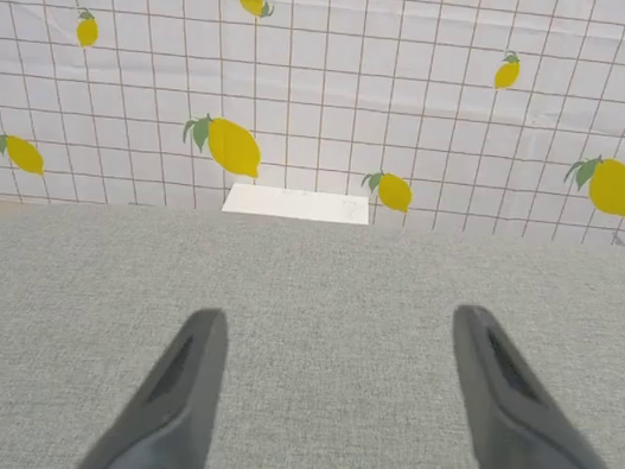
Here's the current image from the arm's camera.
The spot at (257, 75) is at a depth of 864 millimetres.
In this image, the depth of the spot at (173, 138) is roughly 924 millimetres.
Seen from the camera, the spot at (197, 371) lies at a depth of 94 millimetres.
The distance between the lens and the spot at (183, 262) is 363 millimetres.
